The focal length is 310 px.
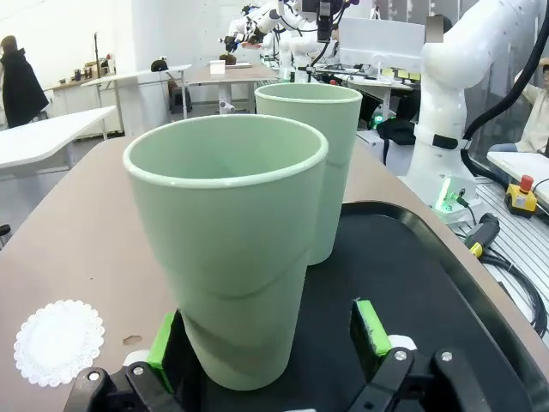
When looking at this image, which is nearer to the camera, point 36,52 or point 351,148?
point 351,148

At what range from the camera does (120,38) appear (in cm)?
299.6

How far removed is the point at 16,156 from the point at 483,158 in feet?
12.41

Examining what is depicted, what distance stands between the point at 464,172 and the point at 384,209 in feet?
1.30

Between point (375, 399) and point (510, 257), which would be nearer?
point (375, 399)

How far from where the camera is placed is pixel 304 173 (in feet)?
0.34

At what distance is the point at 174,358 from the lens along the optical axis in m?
0.11

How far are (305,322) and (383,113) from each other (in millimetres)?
2201

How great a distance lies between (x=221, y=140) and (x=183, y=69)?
3.15m

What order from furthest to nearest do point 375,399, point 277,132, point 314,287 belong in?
point 314,287 → point 277,132 → point 375,399

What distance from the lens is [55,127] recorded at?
3.141ft

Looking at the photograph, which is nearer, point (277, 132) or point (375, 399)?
point (375, 399)

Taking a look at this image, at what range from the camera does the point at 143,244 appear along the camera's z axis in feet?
1.08

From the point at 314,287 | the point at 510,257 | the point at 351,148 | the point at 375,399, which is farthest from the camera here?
the point at 510,257

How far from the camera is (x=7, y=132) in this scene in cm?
105.0

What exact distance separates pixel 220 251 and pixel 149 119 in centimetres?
383.8

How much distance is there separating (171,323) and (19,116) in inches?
157.41

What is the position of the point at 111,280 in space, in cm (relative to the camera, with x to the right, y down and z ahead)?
(-15.8, 6.8, 27.7)

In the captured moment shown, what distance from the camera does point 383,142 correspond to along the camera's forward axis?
1894mm

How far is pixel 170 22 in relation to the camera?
3.61m

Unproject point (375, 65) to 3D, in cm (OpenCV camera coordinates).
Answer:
(72.3, -100.5, 189.9)

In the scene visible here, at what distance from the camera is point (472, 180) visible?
0.62 metres

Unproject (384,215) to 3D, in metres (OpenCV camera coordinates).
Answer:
(0.143, 0.004, 0.371)
